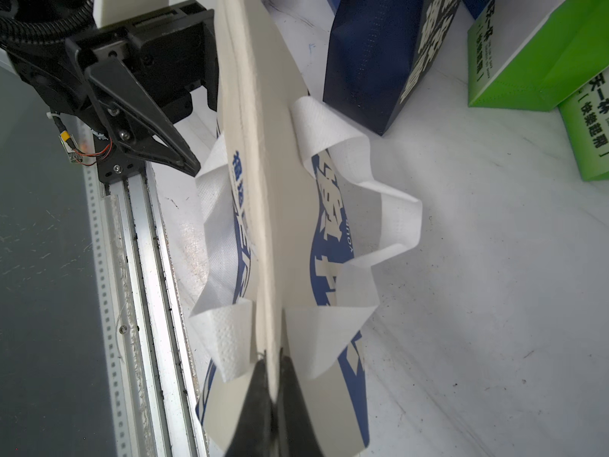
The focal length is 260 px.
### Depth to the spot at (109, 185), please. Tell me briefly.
0.356m.

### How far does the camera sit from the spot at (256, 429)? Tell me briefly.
Close to 0.061m.

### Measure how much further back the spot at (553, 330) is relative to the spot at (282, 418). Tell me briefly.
The gap is 0.254m.

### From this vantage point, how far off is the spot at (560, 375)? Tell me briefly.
0.308m, roughly.

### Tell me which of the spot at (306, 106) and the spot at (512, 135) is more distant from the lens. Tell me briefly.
The spot at (512, 135) is farther.

